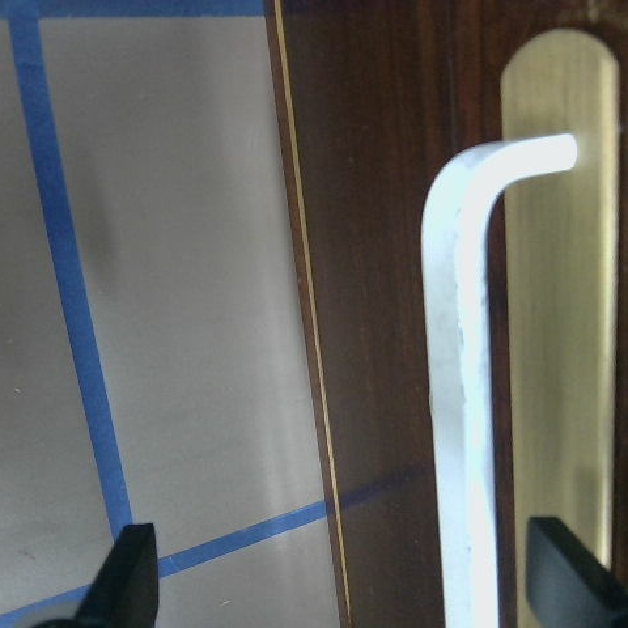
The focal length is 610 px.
You're trying to reach the white handle. Move left or right? Answer in JSON.

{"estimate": "right"}

From where this photo was taken, how far away is the white handle in metres? Roughly is fine. Answer in JSON.

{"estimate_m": 0.12}

